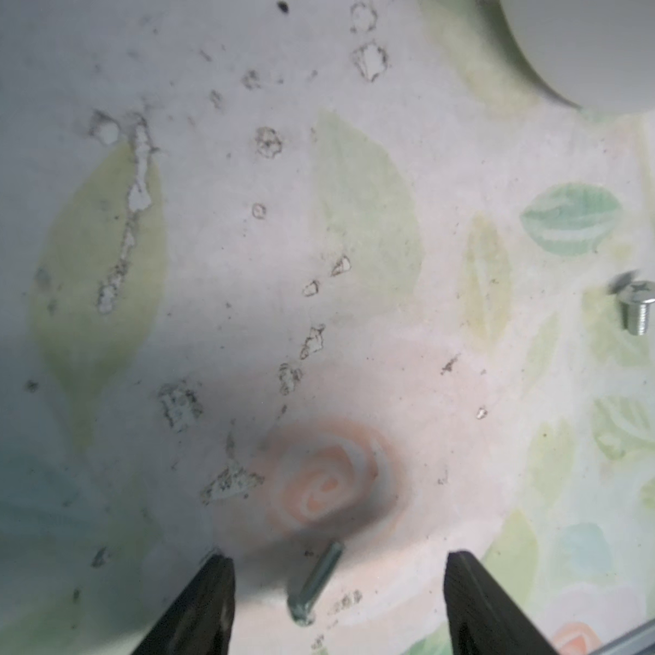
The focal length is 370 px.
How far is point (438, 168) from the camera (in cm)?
9.6
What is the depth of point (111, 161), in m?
0.078
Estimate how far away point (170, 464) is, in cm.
9.4
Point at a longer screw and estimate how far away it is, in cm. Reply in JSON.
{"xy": [299, 603], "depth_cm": 11.1}
